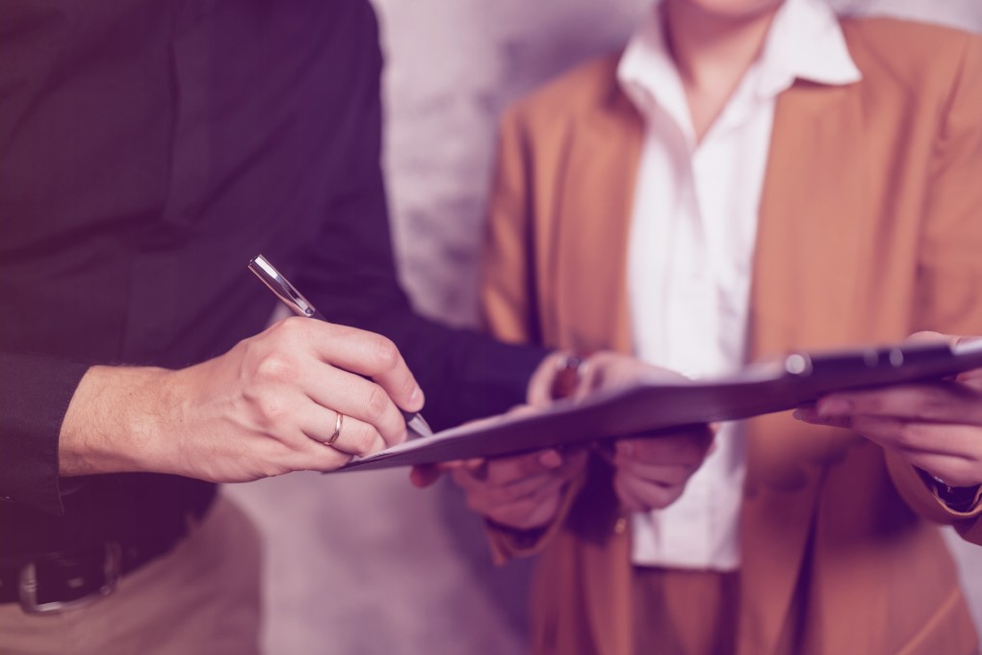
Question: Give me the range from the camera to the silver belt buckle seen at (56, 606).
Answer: 69 cm

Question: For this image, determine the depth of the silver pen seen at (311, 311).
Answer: 57 cm

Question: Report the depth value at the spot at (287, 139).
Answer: 76 cm

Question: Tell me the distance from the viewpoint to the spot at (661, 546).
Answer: 74 cm

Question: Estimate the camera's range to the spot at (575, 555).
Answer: 77 cm

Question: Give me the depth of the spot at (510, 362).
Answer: 75 cm

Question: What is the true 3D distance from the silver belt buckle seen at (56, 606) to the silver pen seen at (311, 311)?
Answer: 28 cm

